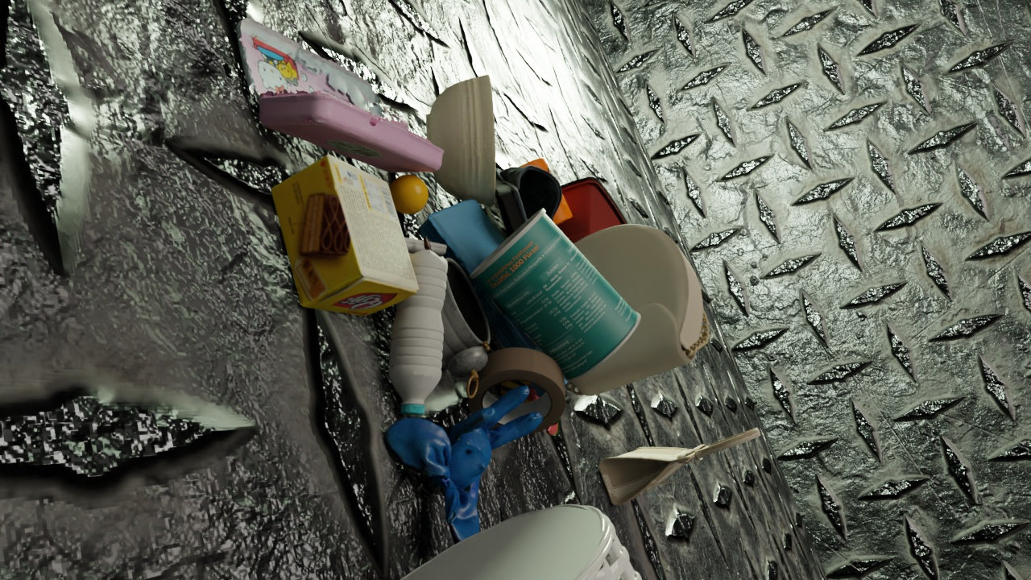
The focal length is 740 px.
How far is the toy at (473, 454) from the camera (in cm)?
62.0
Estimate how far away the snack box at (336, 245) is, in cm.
58.8
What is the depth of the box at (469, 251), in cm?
83.8
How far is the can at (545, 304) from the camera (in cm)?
73.7
